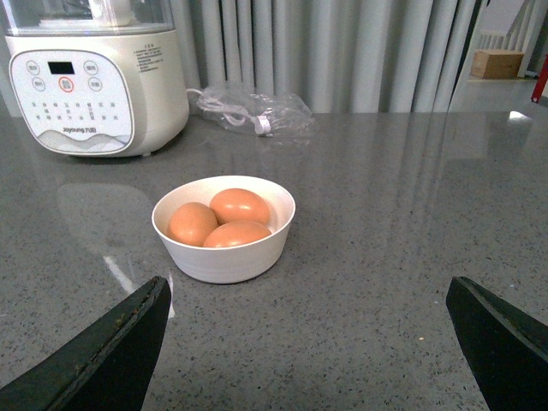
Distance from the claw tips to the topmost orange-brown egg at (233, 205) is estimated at 0.21 m.
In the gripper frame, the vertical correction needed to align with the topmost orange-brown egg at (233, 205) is 0.08 m down.
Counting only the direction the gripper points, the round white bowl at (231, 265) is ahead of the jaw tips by 0.12 m.
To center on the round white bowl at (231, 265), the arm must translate left.
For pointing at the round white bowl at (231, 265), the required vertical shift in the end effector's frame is down.
